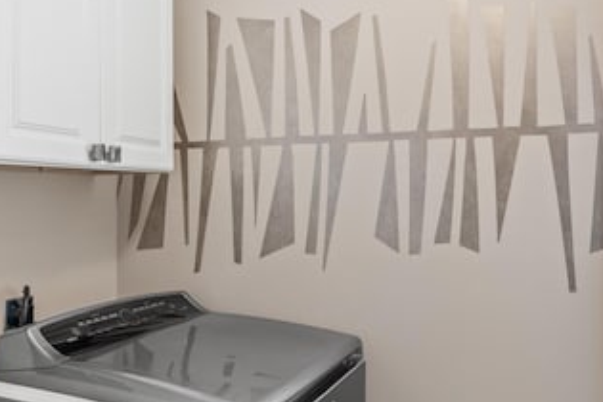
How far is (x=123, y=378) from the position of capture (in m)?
1.37

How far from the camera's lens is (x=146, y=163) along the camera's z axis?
6.34 ft

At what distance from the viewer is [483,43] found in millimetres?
1870

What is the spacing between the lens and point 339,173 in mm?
2017

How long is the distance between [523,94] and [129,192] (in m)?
1.35

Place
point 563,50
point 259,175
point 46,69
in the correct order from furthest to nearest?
1. point 259,175
2. point 563,50
3. point 46,69

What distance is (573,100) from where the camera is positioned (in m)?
1.78

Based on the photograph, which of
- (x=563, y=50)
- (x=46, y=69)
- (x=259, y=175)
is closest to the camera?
(x=46, y=69)

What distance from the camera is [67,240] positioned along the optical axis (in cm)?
210

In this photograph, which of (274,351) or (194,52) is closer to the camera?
(274,351)

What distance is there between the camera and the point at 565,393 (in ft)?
5.81

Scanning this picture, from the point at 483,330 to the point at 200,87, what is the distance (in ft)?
3.94

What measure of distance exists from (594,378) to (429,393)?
1.41ft

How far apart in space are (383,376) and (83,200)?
3.81ft

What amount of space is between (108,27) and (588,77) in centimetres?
128

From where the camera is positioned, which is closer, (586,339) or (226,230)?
(586,339)

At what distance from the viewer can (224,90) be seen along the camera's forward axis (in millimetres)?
2174

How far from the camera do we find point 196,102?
222 centimetres

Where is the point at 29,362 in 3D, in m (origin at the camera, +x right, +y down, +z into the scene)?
(-0.66, 0.40, 1.50)

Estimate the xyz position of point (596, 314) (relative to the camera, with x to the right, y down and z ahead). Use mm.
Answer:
(756, 297, 1751)

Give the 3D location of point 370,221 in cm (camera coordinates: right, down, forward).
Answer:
(20, 6, 198)

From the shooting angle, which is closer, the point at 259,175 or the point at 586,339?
the point at 586,339

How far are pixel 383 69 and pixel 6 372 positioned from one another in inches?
53.0
